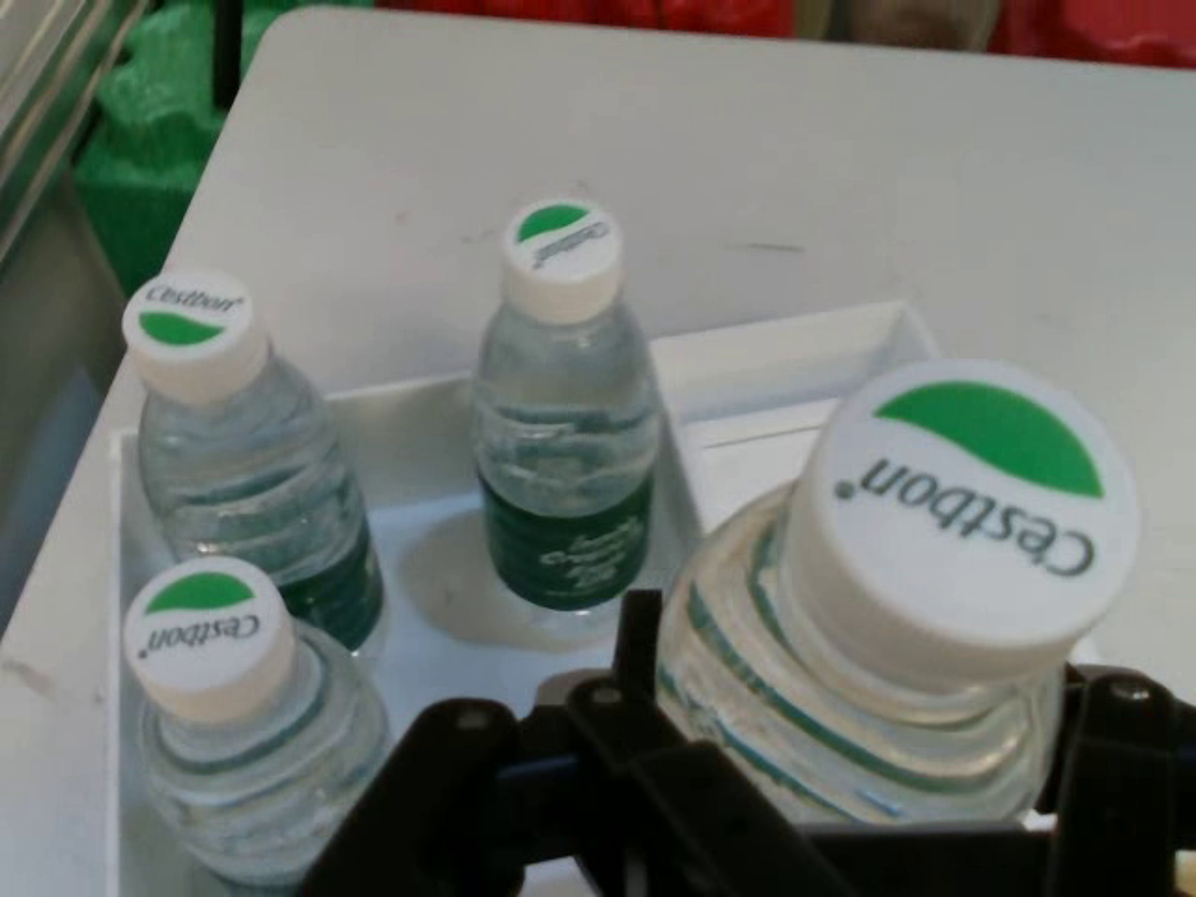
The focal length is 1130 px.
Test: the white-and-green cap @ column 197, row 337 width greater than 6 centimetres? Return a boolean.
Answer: false
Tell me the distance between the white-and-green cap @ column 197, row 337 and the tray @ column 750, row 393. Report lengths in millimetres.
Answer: roughly 236 millimetres
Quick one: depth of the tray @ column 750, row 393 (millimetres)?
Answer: roughly 453 millimetres
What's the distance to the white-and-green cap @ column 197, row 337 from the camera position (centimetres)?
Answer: roughly 28.0 centimetres
